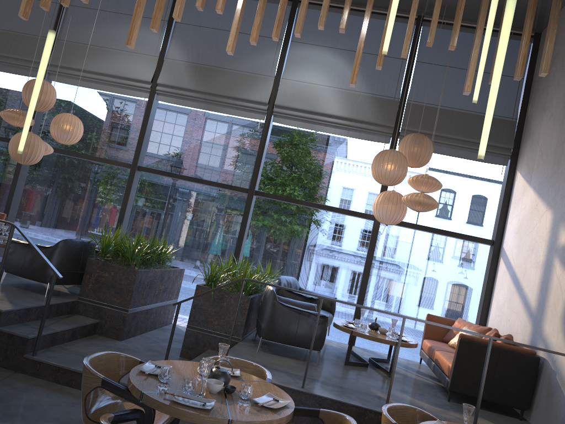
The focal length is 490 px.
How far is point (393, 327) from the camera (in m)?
6.052
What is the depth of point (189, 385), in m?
2.944
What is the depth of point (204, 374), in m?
2.942
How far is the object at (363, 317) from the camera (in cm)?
654.6
